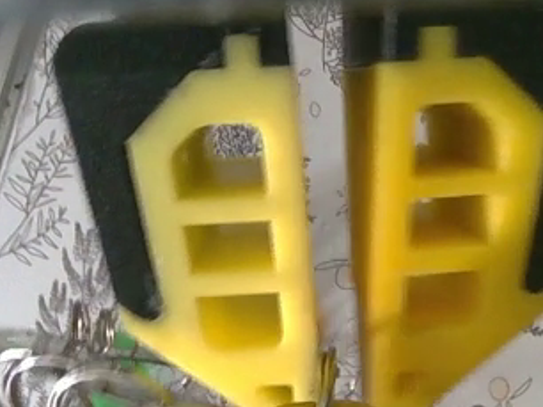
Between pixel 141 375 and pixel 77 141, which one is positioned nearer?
pixel 77 141

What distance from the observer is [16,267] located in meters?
0.264

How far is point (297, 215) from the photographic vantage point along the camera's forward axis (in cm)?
8.5

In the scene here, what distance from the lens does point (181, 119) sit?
7.9 centimetres

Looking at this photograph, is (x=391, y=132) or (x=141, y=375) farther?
(x=141, y=375)

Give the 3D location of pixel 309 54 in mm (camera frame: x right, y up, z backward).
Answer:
(16, 62, -285)

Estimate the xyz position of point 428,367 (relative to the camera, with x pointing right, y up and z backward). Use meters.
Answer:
(0.022, -0.023, -0.099)

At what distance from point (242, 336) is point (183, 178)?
0.025 m

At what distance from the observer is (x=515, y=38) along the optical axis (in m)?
0.074

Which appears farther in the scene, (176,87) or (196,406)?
(196,406)

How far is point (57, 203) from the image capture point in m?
0.269

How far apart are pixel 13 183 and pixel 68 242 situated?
0.031 metres

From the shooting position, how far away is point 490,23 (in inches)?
2.88

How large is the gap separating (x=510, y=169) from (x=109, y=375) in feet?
0.681

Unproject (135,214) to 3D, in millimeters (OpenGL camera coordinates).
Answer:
(-16, -1, -86)

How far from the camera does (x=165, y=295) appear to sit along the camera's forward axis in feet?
0.298

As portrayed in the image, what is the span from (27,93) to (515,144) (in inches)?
9.27

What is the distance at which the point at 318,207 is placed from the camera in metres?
0.274

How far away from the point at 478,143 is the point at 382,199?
0.014 meters

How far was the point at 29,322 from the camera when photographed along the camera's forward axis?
0.261 metres
